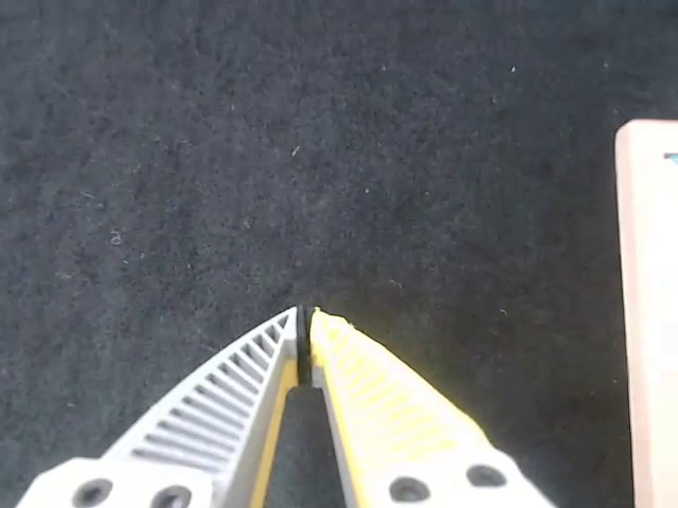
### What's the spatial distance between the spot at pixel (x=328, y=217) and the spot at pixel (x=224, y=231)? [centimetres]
3.4 centimetres

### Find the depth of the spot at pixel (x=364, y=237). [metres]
0.152 metres

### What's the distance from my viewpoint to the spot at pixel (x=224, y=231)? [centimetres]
15.4 centimetres

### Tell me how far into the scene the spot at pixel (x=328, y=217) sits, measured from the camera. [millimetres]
154 millimetres

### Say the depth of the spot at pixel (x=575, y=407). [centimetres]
14.2 centimetres

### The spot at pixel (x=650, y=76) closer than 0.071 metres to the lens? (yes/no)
No

